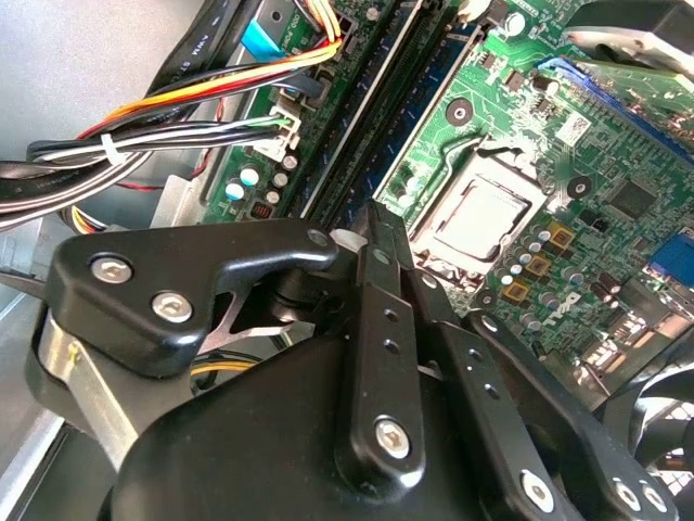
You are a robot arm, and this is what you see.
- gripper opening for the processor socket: 56 millimeters
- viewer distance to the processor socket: 203 millimeters
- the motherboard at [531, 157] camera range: 198 millimeters
